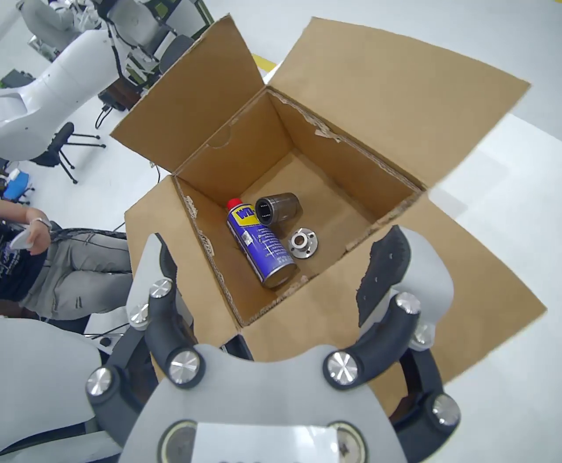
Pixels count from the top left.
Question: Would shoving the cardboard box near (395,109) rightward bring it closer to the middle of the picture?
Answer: no

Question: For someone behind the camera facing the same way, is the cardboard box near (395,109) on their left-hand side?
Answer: no

